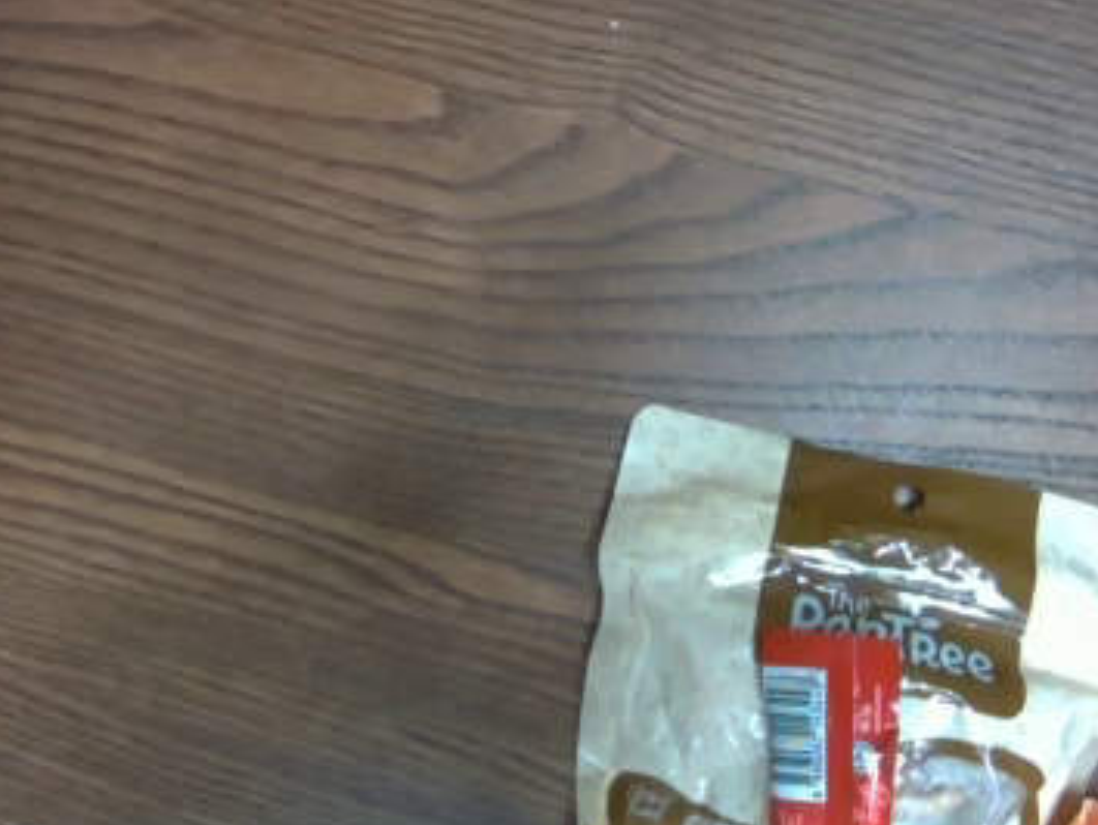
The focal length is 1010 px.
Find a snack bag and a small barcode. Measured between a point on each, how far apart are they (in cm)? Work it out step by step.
Snack bag: pixel (776, 531), depth ≈ 26.5 cm
Small barcode: pixel (798, 686), depth ≈ 24.9 cm
Difference in the image plane ≈ 3.8 cm
Depth difference = 26.5 − 24.9 = 1.6 cm
Total distance = √(difference in the image plane² + depth difference²) = √(3.8² + 1.6²) = 4.1 cm
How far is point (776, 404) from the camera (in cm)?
27.8
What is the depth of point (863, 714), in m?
0.24
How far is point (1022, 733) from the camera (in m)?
0.25
